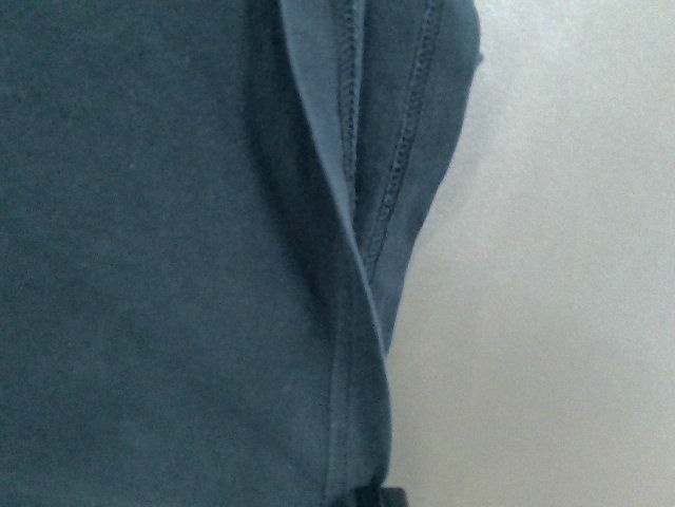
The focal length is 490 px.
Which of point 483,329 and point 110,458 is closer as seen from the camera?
point 110,458

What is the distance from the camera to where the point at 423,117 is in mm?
162

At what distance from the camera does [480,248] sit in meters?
0.182

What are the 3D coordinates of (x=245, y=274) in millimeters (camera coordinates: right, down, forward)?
(-30, 7, 159)

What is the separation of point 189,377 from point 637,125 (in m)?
0.193

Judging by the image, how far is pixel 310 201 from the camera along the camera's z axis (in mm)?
157

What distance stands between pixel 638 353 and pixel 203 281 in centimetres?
17.7

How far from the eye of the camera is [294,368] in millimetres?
160

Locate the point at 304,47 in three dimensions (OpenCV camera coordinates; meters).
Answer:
(-0.011, -0.065, 0.155)

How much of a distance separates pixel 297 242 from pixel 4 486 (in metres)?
0.121

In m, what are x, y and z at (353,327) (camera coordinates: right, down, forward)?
(0.005, 0.025, 0.159)

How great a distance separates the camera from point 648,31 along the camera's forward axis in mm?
191

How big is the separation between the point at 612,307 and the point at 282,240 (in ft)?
0.451

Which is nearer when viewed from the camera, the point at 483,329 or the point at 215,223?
the point at 215,223

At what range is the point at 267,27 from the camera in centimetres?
15.7

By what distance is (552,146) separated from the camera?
0.185m

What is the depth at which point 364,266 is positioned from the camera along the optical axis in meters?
0.158

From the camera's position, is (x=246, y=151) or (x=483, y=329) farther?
(x=483, y=329)

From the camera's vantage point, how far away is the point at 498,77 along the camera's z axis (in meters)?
0.178

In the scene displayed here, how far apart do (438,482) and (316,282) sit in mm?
94

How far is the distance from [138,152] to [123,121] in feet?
0.036
